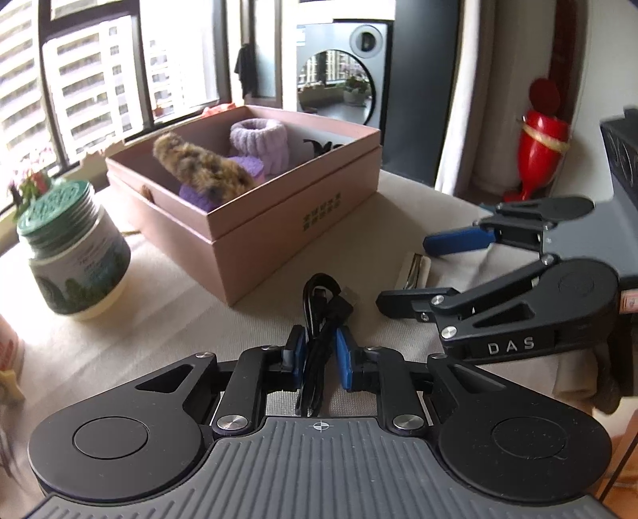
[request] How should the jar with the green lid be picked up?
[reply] It should be grasped firmly around its body and kept upright, rather than lifted by the lid.
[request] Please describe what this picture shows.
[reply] Black robotic grippers are positioned over a cloth-covered table holding a pink open box of soft items, a bundled black cable and a jar with a green lid, with windows and a washing machine behind.
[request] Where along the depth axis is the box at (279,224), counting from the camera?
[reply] Maybe 185 mm.
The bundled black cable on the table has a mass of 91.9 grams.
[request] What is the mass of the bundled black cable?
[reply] The bundled black cable has a mass of 91.9 grams.
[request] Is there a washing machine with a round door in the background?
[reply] Yes, a front-loading machine with a round door is visible in the background.
